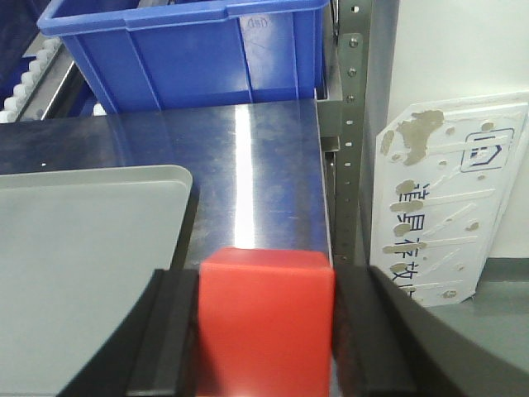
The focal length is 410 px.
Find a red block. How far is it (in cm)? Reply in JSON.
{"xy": [266, 318], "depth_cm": 10.0}
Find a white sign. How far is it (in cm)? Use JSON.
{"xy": [438, 199], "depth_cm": 95.5}
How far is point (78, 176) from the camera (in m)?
0.479
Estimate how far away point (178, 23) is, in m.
0.486
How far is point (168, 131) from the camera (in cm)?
54.9
